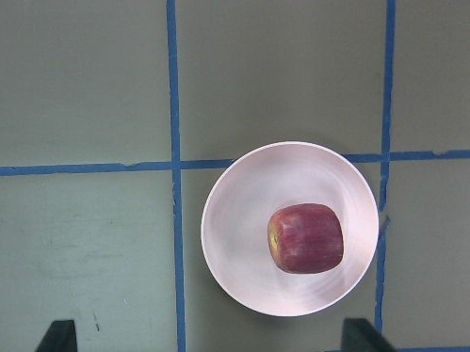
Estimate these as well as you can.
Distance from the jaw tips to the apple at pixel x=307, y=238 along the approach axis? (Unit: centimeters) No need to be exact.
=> 28
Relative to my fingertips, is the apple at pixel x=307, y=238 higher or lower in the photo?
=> higher
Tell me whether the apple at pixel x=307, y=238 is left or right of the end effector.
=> right
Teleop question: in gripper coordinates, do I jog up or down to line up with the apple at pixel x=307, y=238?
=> down
